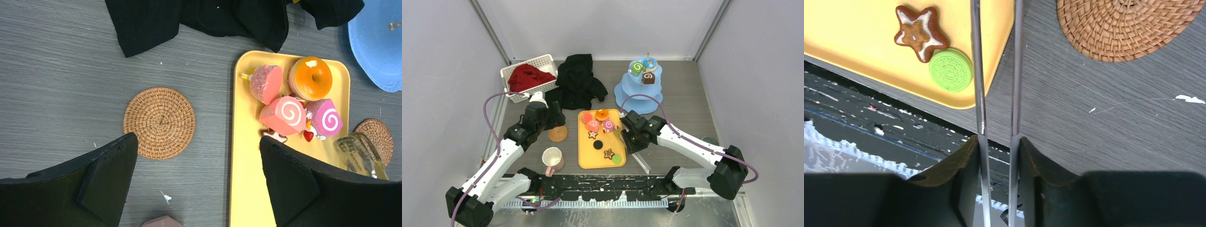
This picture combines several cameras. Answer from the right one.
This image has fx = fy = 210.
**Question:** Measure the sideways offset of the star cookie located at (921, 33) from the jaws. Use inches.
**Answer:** 2.6 in to the left

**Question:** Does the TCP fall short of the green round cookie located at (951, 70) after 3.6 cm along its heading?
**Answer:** yep

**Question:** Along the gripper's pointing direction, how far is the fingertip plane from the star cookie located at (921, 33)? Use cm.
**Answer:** about 8.6 cm

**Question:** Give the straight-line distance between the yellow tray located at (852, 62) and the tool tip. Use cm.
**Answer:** about 18.7 cm

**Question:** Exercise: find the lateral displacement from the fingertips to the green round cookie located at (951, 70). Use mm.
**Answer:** 47 mm to the left

